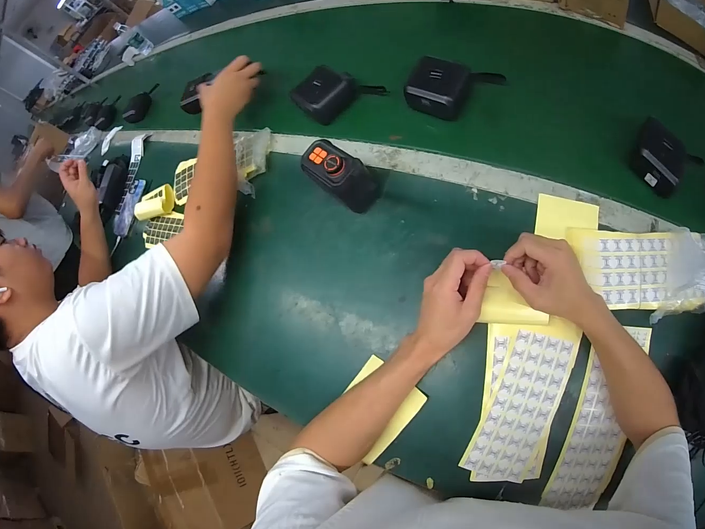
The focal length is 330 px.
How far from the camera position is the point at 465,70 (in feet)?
1.337

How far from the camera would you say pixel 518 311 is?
0.332 m

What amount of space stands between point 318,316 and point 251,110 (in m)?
0.536

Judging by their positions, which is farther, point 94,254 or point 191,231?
point 94,254

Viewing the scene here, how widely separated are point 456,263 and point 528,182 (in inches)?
7.15

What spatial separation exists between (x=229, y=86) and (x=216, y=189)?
0.204 m

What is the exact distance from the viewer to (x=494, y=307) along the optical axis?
13.22 inches

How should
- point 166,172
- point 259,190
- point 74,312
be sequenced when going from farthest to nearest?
point 166,172, point 259,190, point 74,312

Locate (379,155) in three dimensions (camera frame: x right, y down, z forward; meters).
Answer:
(0.045, -0.165, 0.479)

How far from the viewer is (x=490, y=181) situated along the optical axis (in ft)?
1.346

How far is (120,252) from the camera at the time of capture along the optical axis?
26.85 inches

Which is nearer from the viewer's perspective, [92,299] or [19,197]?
[92,299]

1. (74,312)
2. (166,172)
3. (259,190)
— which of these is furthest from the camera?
(166,172)

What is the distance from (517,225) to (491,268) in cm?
9.2

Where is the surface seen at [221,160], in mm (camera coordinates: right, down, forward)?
(-208, -168, 475)

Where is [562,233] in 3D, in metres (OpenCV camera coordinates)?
(0.275, -0.034, 0.359)

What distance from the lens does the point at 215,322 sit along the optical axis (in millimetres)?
514

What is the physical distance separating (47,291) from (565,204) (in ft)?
2.724

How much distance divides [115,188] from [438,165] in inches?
33.04

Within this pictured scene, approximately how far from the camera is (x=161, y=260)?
419mm

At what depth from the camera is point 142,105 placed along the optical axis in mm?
790

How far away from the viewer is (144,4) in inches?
65.27

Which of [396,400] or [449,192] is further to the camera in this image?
[449,192]
